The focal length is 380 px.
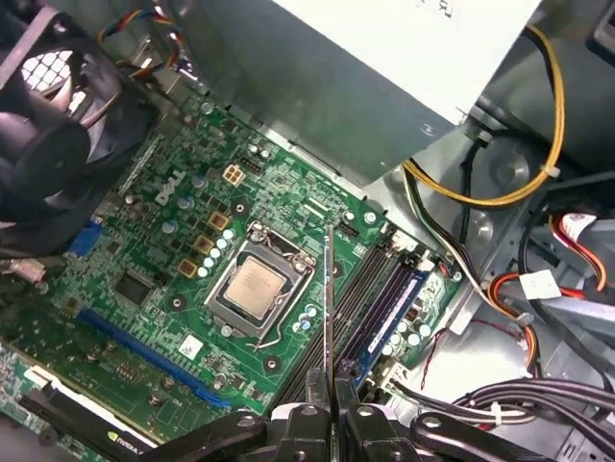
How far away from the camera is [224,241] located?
0.25 meters

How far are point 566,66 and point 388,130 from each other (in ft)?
0.39

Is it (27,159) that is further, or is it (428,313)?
(428,313)

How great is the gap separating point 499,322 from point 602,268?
0.10 m

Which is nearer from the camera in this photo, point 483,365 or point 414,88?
point 414,88

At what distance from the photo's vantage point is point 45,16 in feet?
0.36

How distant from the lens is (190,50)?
21.3cm

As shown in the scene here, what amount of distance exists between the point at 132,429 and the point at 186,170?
155 millimetres

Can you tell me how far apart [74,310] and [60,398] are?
75mm

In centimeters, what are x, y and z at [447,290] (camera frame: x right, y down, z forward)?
(9.7, 3.7, 26.3)

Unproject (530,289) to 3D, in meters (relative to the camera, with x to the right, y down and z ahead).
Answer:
(0.118, 0.028, 0.199)

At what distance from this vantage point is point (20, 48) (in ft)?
0.36

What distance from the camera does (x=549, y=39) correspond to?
7.36 inches

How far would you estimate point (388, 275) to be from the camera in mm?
255

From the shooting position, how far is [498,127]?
27.8cm

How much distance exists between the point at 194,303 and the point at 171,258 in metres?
0.03

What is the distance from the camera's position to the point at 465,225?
27.1 cm

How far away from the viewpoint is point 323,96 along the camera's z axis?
0.530ft

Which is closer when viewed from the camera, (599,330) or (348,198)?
(599,330)

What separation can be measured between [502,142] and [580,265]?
101 millimetres

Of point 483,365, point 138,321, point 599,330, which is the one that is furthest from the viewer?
point 483,365

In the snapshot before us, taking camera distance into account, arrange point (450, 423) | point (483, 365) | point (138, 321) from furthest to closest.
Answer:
point (483, 365) → point (138, 321) → point (450, 423)

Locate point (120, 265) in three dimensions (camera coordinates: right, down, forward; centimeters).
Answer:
(-12.3, 1.9, 25.0)
